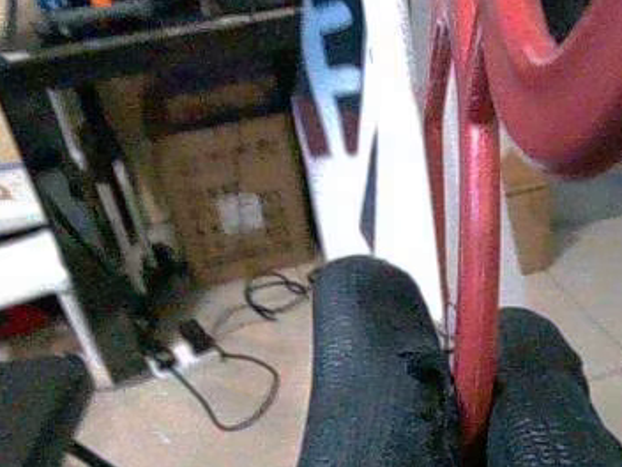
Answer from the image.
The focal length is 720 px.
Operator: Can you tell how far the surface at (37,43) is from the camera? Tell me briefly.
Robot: 122.5 cm or so.
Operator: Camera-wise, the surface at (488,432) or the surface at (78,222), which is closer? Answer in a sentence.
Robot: That would be the surface at (488,432).
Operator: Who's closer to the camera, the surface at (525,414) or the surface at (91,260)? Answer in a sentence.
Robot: The closer one is the surface at (525,414).
